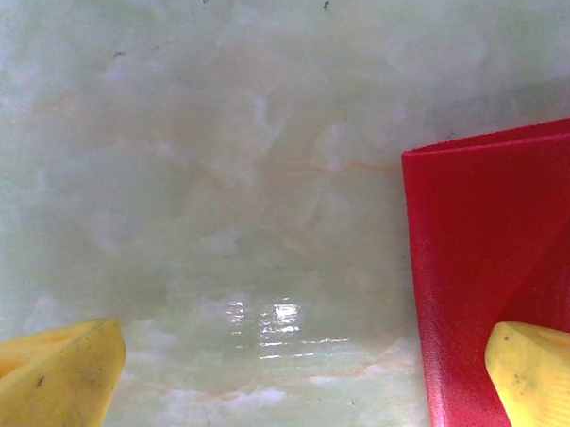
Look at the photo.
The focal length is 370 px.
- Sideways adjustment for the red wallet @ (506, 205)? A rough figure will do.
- 4 cm right
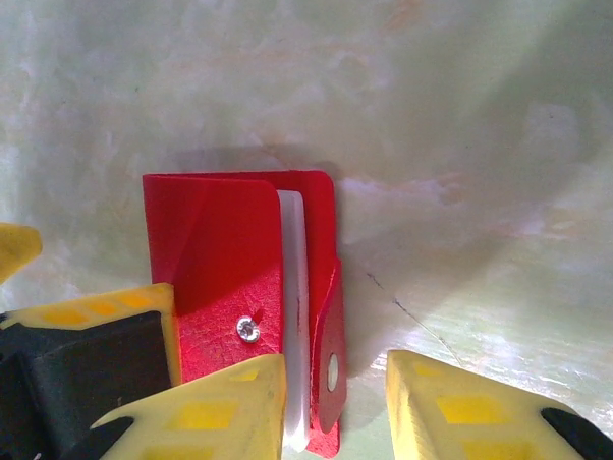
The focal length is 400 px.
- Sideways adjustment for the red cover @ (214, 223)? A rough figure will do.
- 4 cm left
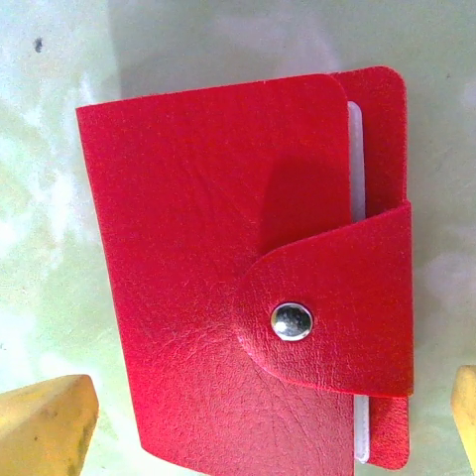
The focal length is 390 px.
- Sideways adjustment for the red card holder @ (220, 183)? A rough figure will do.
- 1 cm left
